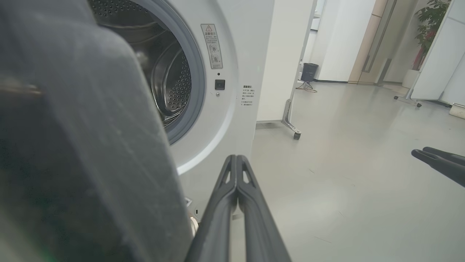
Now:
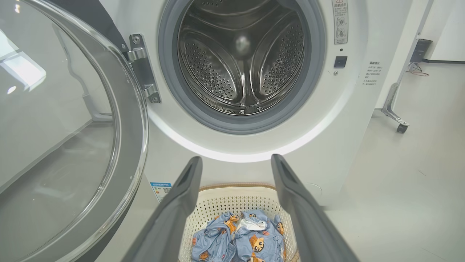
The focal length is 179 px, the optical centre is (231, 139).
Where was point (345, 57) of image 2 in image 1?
[223, 81]
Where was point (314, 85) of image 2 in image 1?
[200, 105]
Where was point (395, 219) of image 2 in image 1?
[291, 216]
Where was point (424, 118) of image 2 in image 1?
[313, 126]
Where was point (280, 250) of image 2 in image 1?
out of view
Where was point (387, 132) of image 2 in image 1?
[287, 140]
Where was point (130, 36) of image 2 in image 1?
out of view
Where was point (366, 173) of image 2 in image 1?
[269, 177]
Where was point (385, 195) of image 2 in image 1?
[284, 195]
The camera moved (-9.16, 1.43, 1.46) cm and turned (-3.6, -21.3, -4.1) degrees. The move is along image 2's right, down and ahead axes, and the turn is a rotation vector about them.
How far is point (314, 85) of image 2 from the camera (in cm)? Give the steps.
Match in image 1: (200, 105)
Lens distortion: small
Corrected for the turn = (200, 105) rotated by (3.6, 21.3, 4.1) degrees = (270, 93)
Disparity in x = 270 - 314 = -44 px
Pixels from centre = 270 - 231 = 39 px
Depth = (focal length · move right - pixels from centre · move ahead) / disparity = (179 · (-9.16) - 39 · 1.46) / (-44) = (-1639.64 - 56.94) / (-44) = -1696.58 / (-44) = 38.6 cm
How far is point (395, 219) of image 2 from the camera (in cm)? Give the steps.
Match in image 1: (291, 216)
Lens distortion: too large to triangulate
Estimated depth ≈ 54.6 cm
